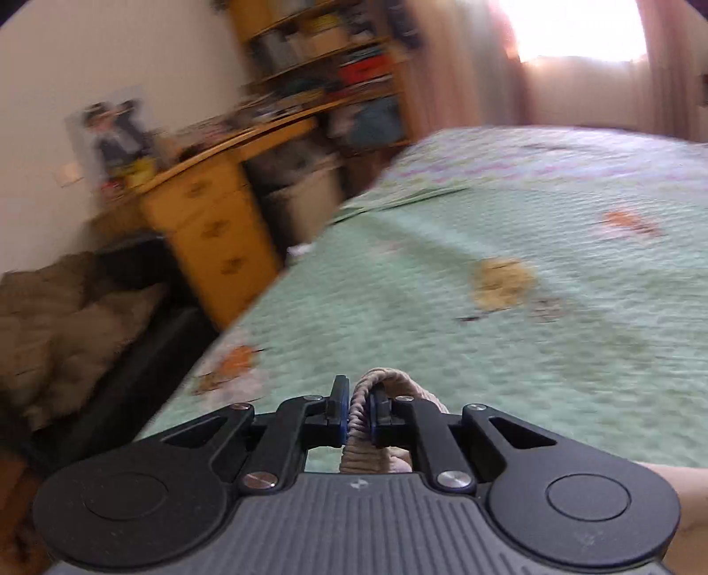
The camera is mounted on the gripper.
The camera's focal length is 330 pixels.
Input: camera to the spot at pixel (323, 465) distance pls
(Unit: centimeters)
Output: 24.3 cm
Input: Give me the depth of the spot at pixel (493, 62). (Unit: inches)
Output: 56.8 in
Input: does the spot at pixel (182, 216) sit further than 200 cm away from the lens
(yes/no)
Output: no
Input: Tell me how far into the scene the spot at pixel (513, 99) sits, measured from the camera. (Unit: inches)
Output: 60.9 in
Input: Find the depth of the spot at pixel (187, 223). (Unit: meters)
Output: 0.947 m
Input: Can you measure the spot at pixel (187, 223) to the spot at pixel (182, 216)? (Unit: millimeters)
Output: 29 mm
